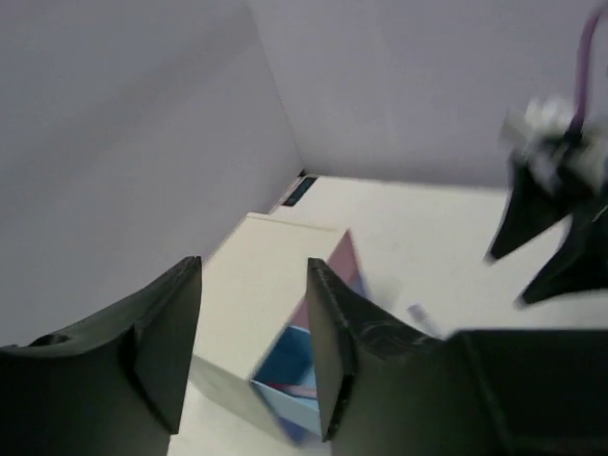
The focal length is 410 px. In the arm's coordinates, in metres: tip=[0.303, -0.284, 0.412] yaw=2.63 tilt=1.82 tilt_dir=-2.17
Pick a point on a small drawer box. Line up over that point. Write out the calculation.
Small drawer box: pixel (252, 368)
Going straight down, the gripper lands: below the picture
Offset right in the picture ≈ -0.095 m
Offset up in the picture ≈ 0.134 m
Picture right, in the arm's axes = (cos(yaw), sin(yaw)) = (cos(2.63), sin(2.63)) = (-0.872, 0.490)
Picture up, in the arm's axes = (-sin(yaw), cos(yaw)) = (-0.490, -0.872)
Move = offset right × picture right + offset up × picture up = -0.095 × (-0.872, 0.490) + 0.134 × (-0.490, -0.872) = (0.017, -0.163) m
Target = tip + move = (0.303, -0.284) + (0.017, -0.163) = (0.320, -0.447) m
Distance to move = √(0.017² + (-0.163)²) = 0.164 m
Lined up before moving (within 0.02 m)? 0.164 ≥ 0.02, so no
